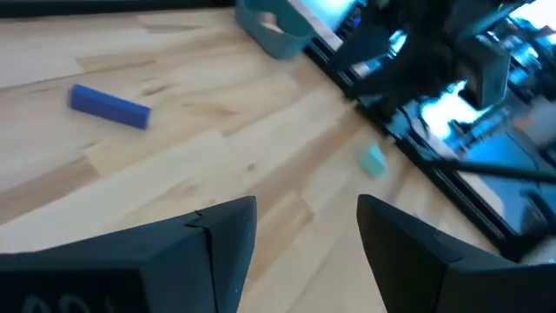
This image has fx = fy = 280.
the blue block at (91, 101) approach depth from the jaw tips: 0.20 m.
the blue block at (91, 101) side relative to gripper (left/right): Left.
